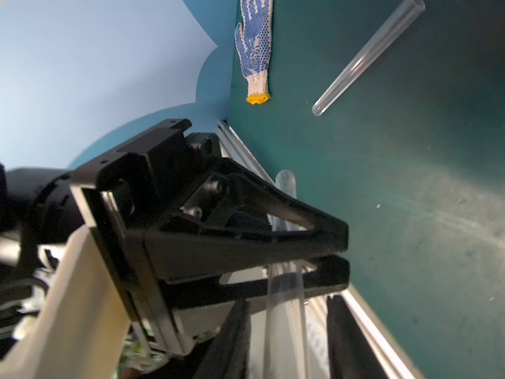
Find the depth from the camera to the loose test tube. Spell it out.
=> twenty-five centimetres
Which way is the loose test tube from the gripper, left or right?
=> right
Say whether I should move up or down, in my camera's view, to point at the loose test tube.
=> up
